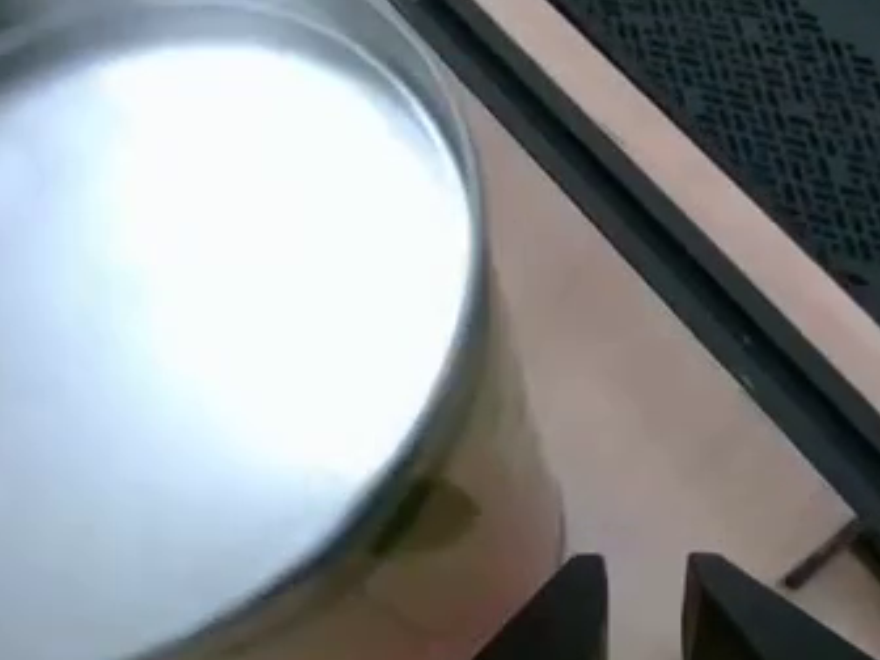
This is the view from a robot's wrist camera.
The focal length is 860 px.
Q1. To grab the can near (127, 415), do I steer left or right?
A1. Left

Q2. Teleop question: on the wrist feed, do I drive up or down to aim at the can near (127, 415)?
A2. Up

